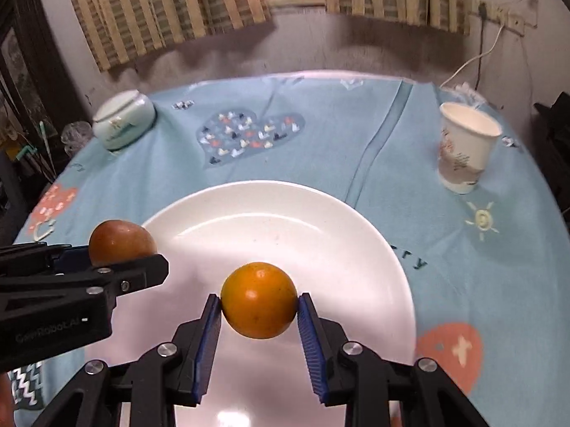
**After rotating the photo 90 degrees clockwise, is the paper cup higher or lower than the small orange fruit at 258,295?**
lower

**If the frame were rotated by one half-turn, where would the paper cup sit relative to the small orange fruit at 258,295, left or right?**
left

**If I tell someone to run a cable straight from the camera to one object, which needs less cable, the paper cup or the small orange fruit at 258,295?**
the small orange fruit

